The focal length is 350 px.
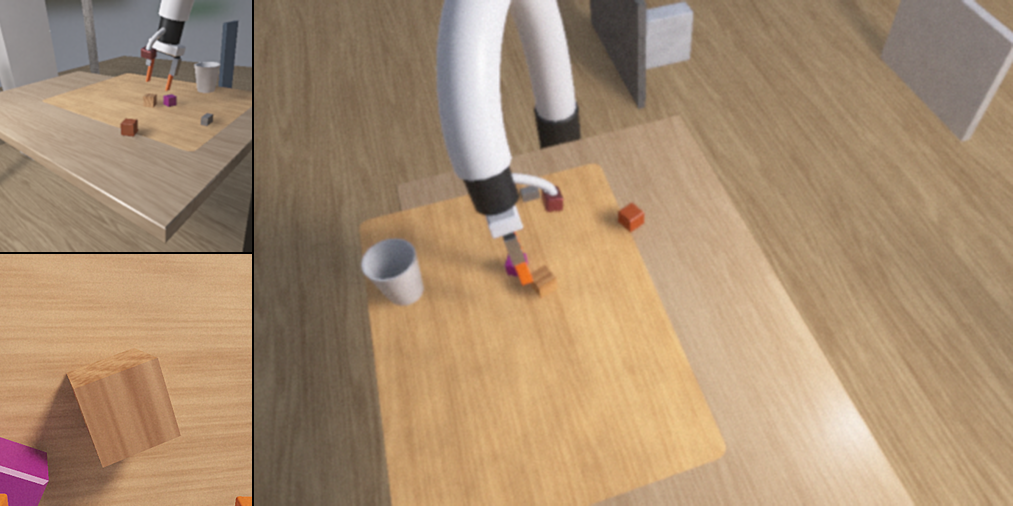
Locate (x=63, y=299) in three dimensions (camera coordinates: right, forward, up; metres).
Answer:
(-0.026, 0.145, 0.034)

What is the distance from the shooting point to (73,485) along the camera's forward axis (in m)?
0.162

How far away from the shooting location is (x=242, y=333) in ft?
0.552

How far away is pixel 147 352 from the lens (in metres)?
0.158

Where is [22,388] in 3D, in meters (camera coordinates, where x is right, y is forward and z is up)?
(-0.044, 0.148, -0.004)

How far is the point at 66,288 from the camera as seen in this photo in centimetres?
14.4

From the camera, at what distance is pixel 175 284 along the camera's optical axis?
0.155m

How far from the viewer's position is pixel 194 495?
7.08 inches

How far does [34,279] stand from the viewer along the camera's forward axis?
0.140 meters

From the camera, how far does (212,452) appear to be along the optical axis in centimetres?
17.7

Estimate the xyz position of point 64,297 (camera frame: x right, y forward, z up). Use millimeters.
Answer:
(-26, 145, 35)

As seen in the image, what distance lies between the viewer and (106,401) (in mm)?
124
